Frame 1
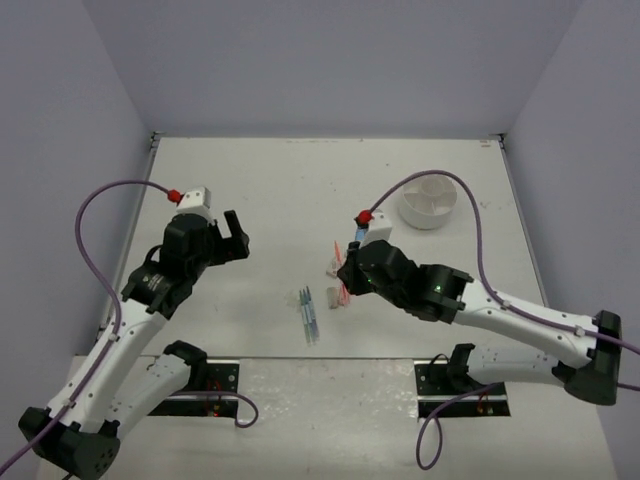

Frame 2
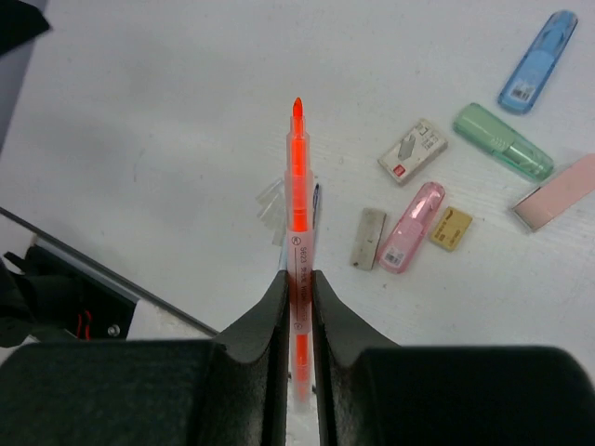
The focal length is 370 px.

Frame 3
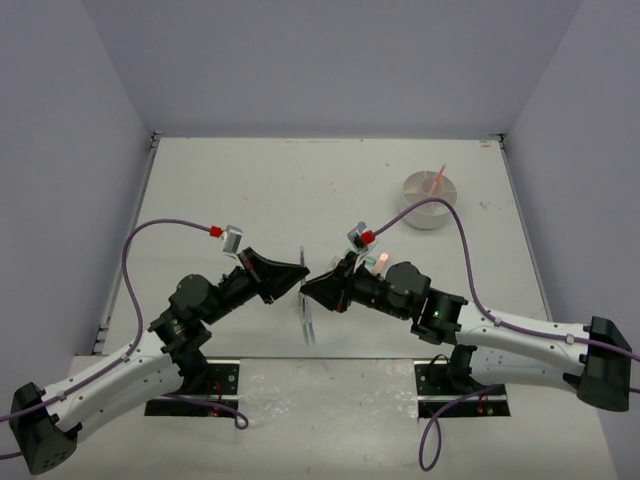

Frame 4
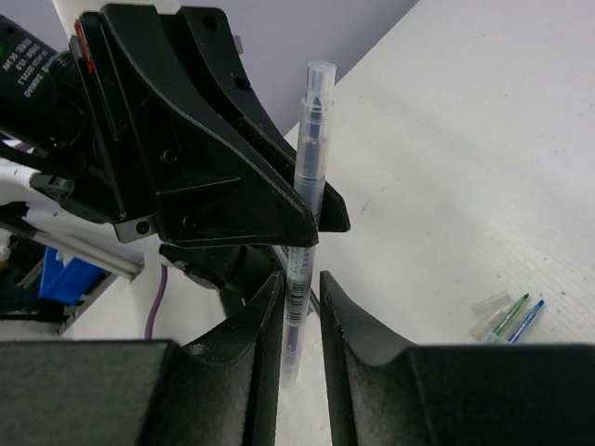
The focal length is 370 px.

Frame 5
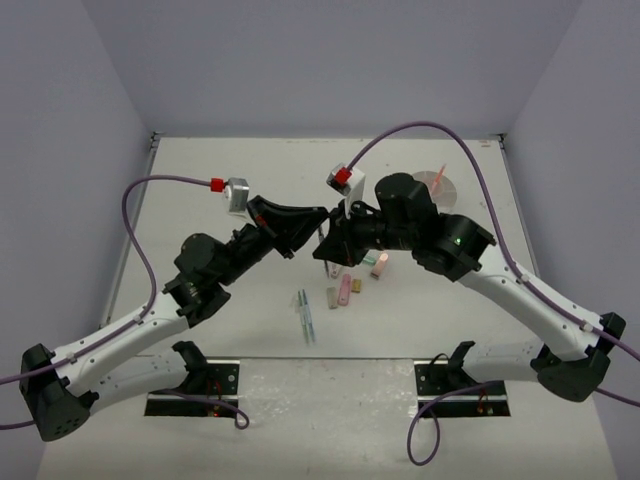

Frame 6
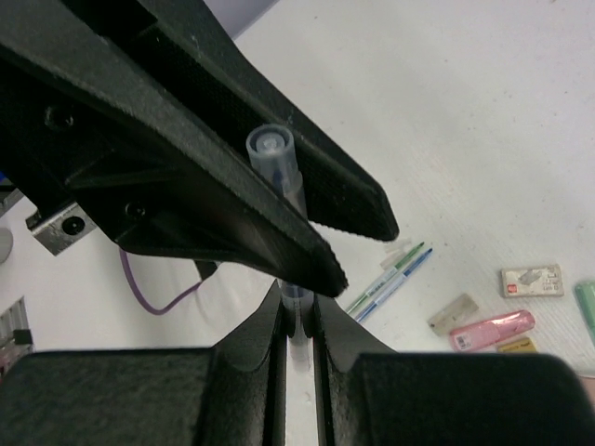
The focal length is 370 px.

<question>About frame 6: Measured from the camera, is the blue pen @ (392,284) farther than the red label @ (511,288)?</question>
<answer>Yes.</answer>
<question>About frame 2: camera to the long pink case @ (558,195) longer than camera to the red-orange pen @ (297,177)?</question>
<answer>Yes.</answer>
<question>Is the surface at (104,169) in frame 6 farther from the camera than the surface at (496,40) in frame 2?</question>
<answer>No.</answer>
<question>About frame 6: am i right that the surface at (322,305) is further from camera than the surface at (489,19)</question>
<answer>No.</answer>
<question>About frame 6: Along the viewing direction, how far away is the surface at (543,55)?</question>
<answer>42.2 centimetres.</answer>
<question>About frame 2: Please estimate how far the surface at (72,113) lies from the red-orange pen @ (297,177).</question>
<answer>49.7 centimetres.</answer>
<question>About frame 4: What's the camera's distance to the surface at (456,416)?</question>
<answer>3.0 centimetres.</answer>
